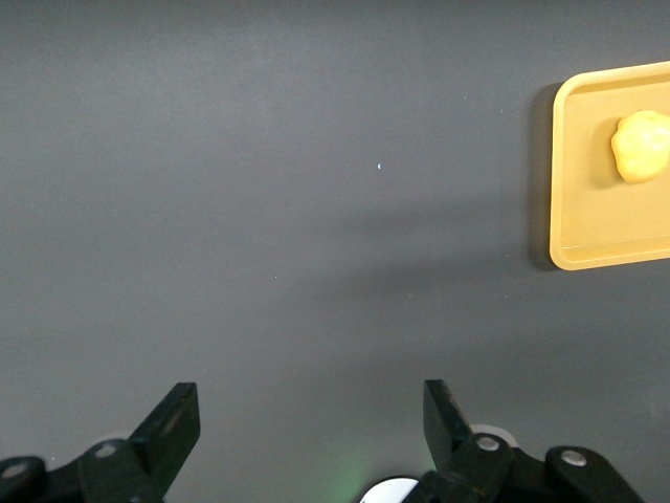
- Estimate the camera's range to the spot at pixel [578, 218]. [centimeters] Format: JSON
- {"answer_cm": 58.3}
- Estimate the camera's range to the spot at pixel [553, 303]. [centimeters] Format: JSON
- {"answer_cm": 62.4}
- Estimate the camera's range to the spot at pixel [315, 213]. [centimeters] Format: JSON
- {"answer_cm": 57.4}
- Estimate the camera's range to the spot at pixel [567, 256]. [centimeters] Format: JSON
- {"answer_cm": 58.7}
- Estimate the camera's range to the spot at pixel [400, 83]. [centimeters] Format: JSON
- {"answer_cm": 52.7}
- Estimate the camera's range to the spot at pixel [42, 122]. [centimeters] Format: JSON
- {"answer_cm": 52.9}
